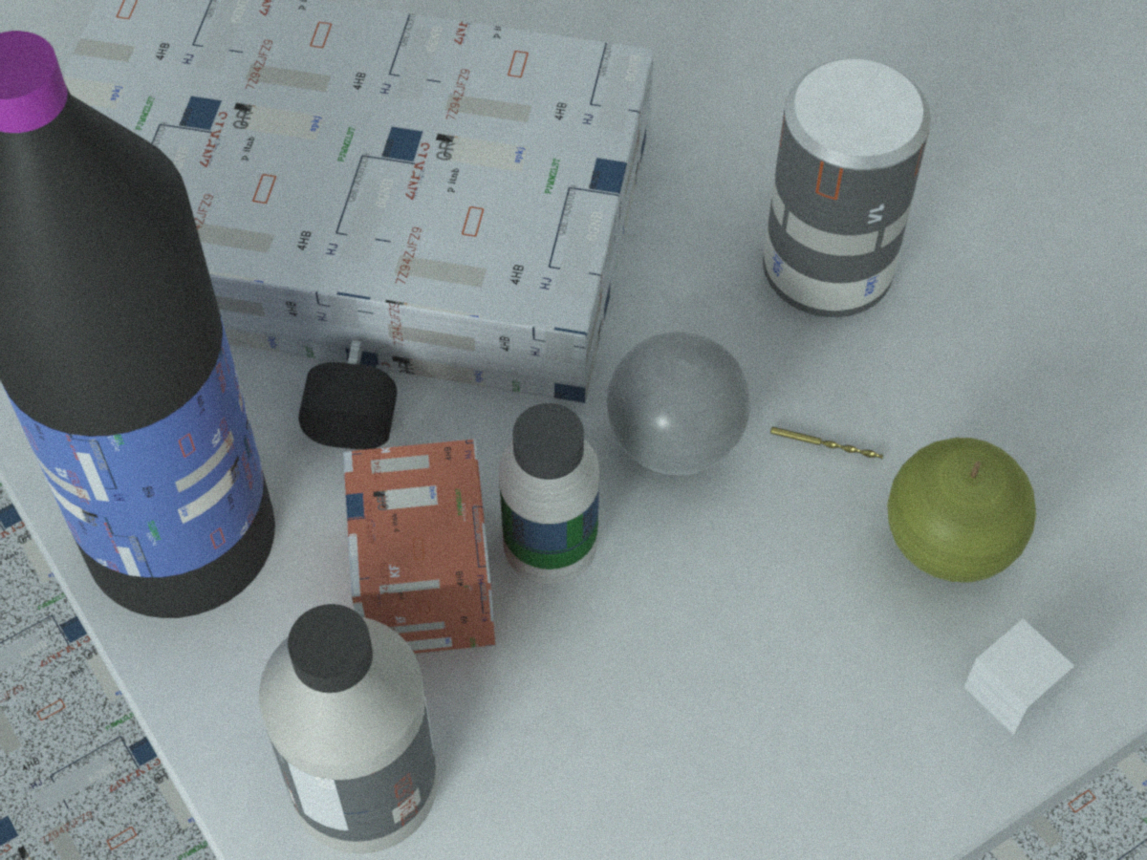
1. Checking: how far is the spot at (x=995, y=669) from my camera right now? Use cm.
79.8 cm, roughly.
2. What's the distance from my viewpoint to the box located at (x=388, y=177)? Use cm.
90.6 cm or so.
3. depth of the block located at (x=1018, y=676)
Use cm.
The block located at (x=1018, y=676) sits about 79.6 cm away.
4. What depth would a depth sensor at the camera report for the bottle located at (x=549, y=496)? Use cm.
I'd say 79.1 cm.
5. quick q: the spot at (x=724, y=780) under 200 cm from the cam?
yes
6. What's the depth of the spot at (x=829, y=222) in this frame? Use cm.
Its depth is about 86.5 cm.
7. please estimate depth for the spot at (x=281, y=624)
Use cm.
It's about 84.1 cm away.
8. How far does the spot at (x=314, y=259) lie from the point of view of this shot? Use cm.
Depth: 87.9 cm.
